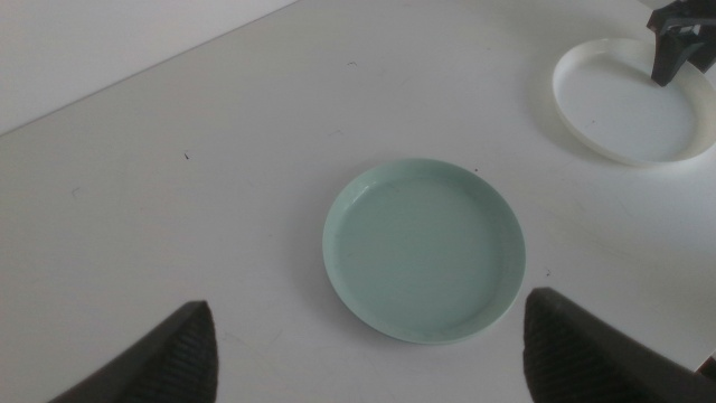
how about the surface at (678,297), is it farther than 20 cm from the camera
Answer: yes
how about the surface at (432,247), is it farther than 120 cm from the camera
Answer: no
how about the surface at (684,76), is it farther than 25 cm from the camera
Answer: yes
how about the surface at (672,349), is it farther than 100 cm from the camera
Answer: no
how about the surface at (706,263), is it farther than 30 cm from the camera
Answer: yes
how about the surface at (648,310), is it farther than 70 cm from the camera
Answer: no
